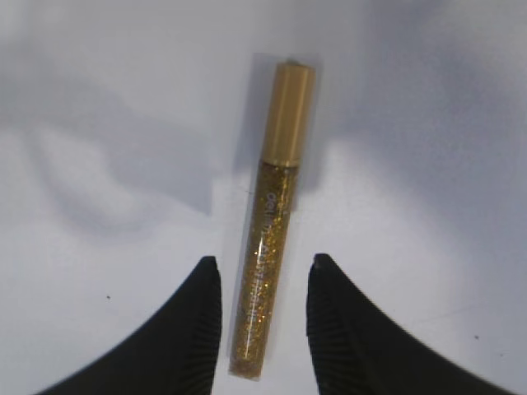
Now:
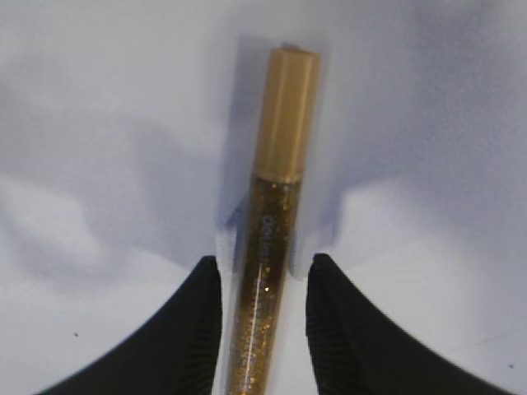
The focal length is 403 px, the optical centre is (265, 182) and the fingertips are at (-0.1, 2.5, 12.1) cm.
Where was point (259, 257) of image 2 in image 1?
[264, 227]
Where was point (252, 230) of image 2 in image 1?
[258, 204]
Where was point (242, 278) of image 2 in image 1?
[249, 245]
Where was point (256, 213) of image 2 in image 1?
[262, 191]
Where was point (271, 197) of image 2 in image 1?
[274, 178]
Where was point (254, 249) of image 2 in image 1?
[260, 221]
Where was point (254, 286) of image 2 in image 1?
[258, 252]
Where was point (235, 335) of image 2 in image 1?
[242, 295]
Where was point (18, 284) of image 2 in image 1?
[57, 244]
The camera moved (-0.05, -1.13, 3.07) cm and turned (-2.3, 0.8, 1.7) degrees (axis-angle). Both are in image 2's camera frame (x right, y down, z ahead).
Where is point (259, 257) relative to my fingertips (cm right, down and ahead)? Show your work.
Match in image 1: (264, 227)
Lens distortion: small
Without the rotation = (264, 227) rotated by (2.3, -0.8, -1.7) degrees = (259, 211)
Disparity in y = 211 − 257 = -46 px
Pixels from centre = 211 − 182 = 29 px
Depth = (focal length × move down − pixels from centre × move ahead) / disparity = (403 × (-1.13) − 29 × 3.07) / (-46) = (-455.39 − 89.03) / (-46) = -544.42 / (-46) = 11.8 cm
Right of the camera = (x − centre x) × depth / focal length = (259 − 265) × 11.8 / 403 = -0.2 cm
Down from the camera = (y − centre y) × depth / focal length = (257 − 182) × 11.8 / 403 = 2.2 cm
Offset = (right, down, depth) − fingertips = (-0.2, 2.2, 11.8) − (-0.1, 2.5, 12.1) = (-0.1, -0.3, -0.3) cm
Between the fingers? yes
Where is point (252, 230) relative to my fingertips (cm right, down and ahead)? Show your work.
Match in image 1: (258, 204)
Lens distortion: small
Without the rotation = (258, 204) rotated by (2.3, -0.8, -1.7) degrees = (253, 188)
Disparity in y = 188 − 230 = -42 px
Pixels from centre = 188 − 182 = 6 px
Depth = (focal length × move down − pixels from centre × move ahead) / disparity = (403 × (-1.13) − 6 × 3.07) / (-42) = (-455.39 − 18.42) / (-42) = -473.81 / (-42) = 11.3 cm
Right of the camera = (x − centre x) × depth / focal length = (252 − 265) × 11.3 / 403 = -0.4 cm
Down from the camera = (y − centre y) × depth / focal length = (230 − 182) × 11.3 / 403 = 1.3 cm
Offset = (right, down, depth) − fingertips = (-0.4, 1.3, 11.3) − (-0.1, 2.5, 12.1) = (-0.3, -1.2, -0.8) cm
Between the fingers? maybe
